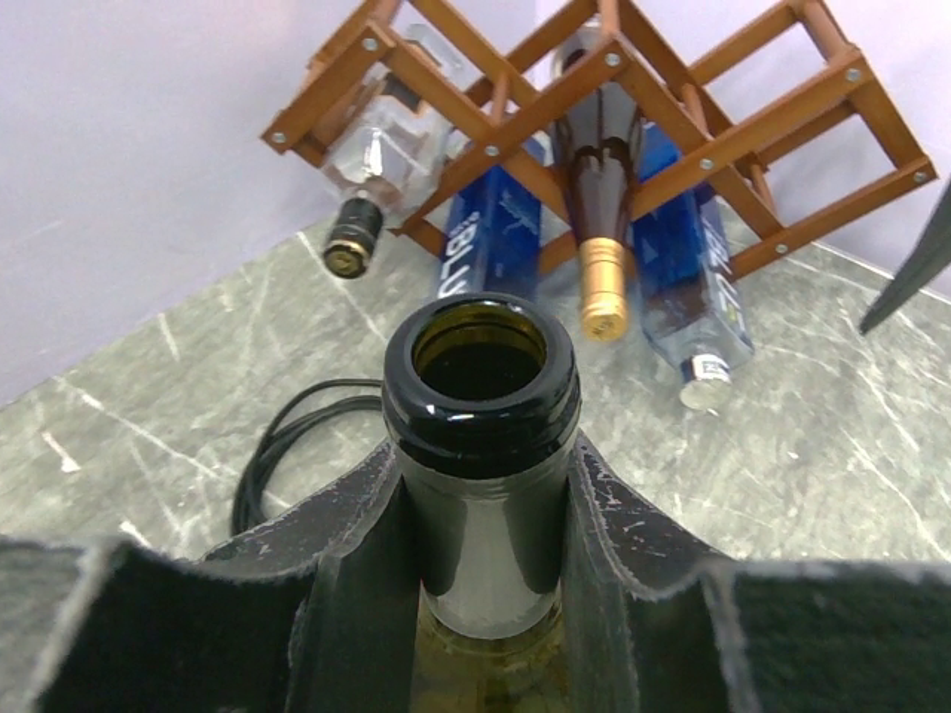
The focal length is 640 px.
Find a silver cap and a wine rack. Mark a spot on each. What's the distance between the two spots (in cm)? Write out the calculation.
Silver cap: at (705, 370), depth ~ 41.9 cm
Wine rack: at (730, 152), depth ~ 45.0 cm
Gap across the image ~ 15.6 cm
Depth gap = 45.0 - 41.9 = 3.1 cm
Straight-line distance = sqrt(gap across the image**2 + depth gap**2) = sqrt(15.6**2 + 3.1**2) = 15.9 cm
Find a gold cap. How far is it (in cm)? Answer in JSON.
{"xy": [604, 303], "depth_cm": 37.4}
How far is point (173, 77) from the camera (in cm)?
47.8
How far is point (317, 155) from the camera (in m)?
0.474
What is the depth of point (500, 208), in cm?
49.7
